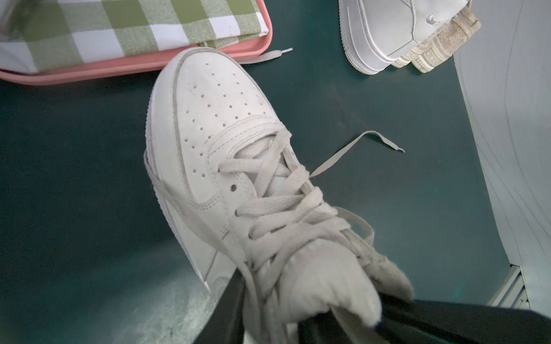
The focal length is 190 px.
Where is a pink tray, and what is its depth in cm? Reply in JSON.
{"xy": [152, 61], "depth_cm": 14.9}
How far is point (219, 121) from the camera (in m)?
0.114
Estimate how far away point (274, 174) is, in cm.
10.4
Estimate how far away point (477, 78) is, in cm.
43.1
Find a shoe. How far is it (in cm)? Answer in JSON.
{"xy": [249, 216], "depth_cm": 9.3}
